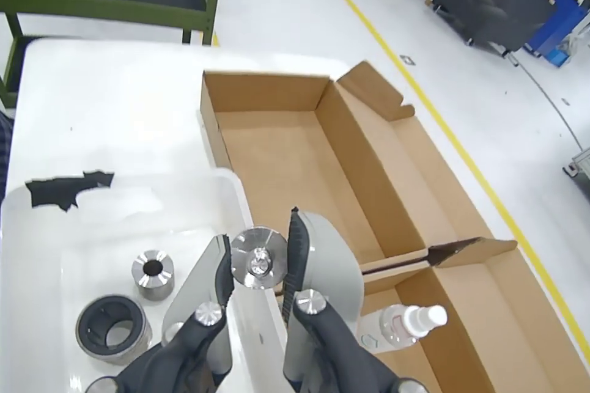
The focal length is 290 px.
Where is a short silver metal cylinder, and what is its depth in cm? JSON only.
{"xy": [151, 269], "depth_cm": 28.1}
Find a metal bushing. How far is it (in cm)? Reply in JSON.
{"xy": [110, 314], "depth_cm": 25.5}
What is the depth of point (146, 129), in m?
0.411
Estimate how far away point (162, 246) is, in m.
0.336
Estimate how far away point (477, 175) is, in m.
1.603
